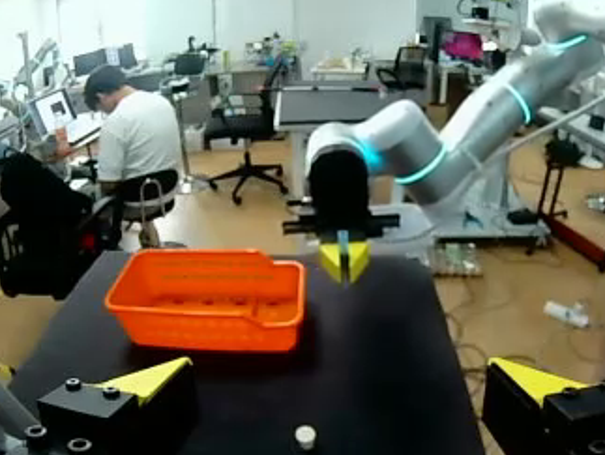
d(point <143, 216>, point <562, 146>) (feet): 12
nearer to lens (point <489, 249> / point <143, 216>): point <143, 216>
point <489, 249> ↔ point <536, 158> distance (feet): 7
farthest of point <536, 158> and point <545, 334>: point <536, 158>
